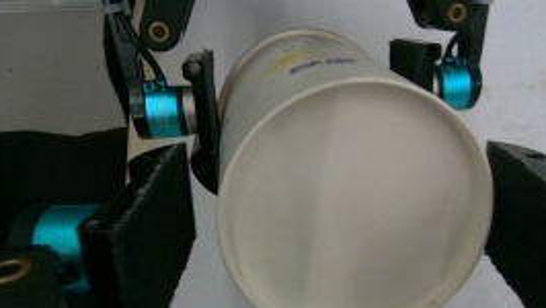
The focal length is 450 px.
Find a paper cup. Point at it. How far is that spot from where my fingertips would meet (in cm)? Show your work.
Where the fingertips would meet: at (334, 222), depth ≈ 11.2 cm
Paper cup: at (356, 191), depth ≈ 8.1 cm
Ahead = object depth − fingertip depth = 8.1 − 11.2 = -3.1 cm
Right of the fingertips ≈ 0.1 cm
Down from the fingertips ≈ -0.7 cm
Distance = √(ahead² + right² + down²) = √((-3.1)² + 0.1² + (-0.7)²) = 3.2 cm
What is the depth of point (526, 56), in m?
0.244
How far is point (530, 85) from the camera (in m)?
0.232
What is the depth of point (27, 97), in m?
1.070
